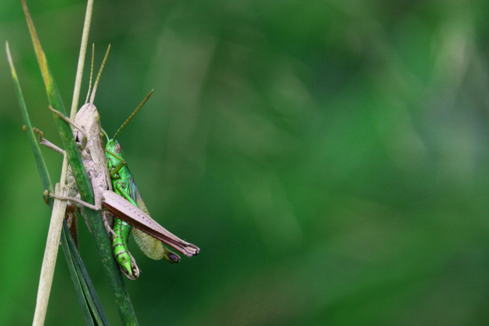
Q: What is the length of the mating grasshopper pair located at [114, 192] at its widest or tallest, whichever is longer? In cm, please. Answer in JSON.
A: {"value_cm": 2.9}
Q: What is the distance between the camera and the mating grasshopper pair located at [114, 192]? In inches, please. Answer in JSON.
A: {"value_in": 3.2}
